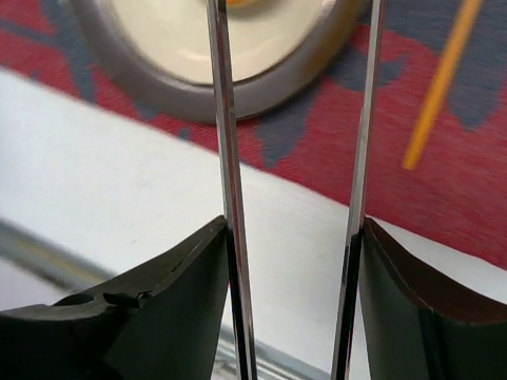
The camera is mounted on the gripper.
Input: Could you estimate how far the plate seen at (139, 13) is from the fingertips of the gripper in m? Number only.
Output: 0.228
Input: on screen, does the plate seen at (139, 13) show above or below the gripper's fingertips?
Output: above
